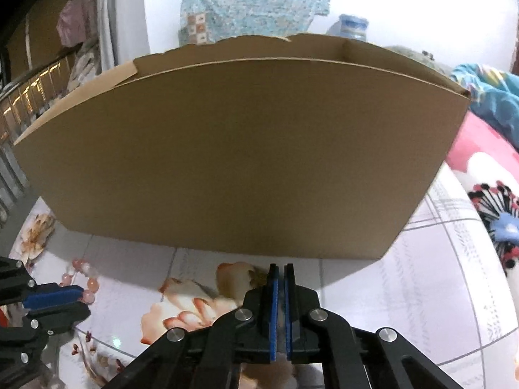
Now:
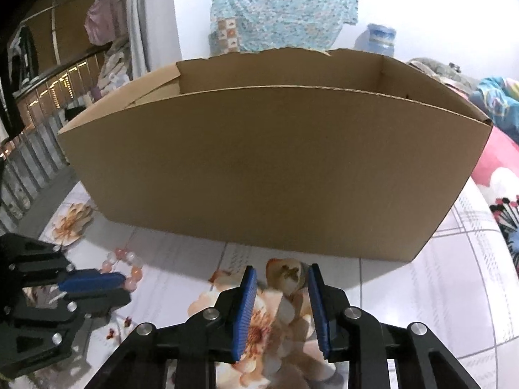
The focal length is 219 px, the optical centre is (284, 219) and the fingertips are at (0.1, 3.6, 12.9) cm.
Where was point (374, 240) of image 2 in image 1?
[339, 236]
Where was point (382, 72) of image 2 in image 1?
[346, 55]
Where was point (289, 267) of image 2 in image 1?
[242, 272]
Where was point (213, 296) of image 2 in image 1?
[165, 306]
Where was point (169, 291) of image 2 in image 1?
[123, 303]
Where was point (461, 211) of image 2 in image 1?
[436, 200]
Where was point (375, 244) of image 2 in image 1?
[340, 240]
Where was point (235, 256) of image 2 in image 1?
[184, 262]
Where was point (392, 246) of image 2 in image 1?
[359, 242]
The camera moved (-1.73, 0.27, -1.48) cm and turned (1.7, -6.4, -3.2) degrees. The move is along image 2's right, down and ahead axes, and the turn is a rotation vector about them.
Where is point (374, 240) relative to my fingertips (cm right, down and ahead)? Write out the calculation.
Same point in image 1: (339, 236)
Lens distortion: too large to triangulate
Estimated depth ≈ 12.8 cm
Right of the camera ≈ 5.6 cm
Down from the camera ≈ 1.3 cm
Offset = (right, down, depth) - fingertips = (5.6, 1.3, 12.8) - (0.1, 3.6, 12.9) = (5.5, -2.3, -0.1) cm
Is that point where the fingertips would close? no
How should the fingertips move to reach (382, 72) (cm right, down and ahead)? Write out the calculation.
Same point in image 1: (346, 55)
Lens distortion: too large to triangulate
Estimated depth ≈ 20.4 cm
Right of the camera ≈ 12.1 cm
Down from the camera ≈ -18.1 cm
Offset = (right, down, depth) - fingertips = (12.1, -18.1, 20.4) - (0.1, 3.6, 12.9) = (12.0, -21.7, 7.5) cm
Is that point where the fingertips would close? no
